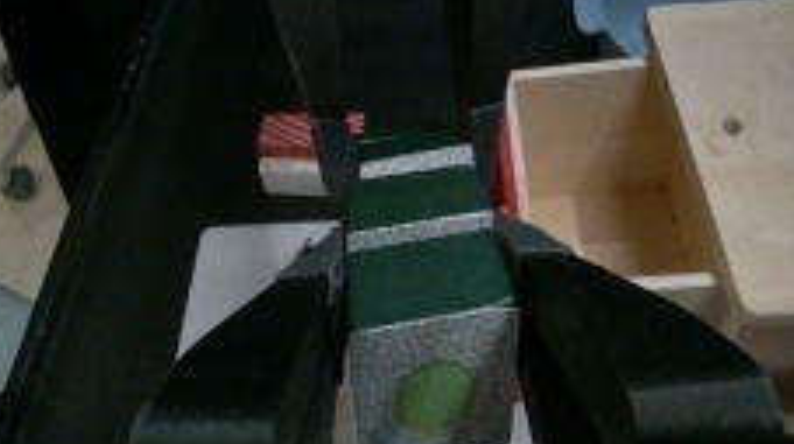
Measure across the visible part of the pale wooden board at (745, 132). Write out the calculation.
True size ≈ 15.1 cm
Edge pixels: (745, 1), (745, 312)
Size in the image = 312 - 1 = 311 px
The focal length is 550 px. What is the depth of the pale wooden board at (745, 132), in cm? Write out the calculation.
Depth = focal length × true size / size in the image = 550 × 15.1 / 311 = 26.7 cm
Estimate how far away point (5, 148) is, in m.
1.328
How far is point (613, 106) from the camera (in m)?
0.328
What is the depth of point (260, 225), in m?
0.407
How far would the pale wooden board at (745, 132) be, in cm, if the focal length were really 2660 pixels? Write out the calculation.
Depth = focal length × true size / size in the image = 2660 × 15.1 / 311 = 129.2 cm
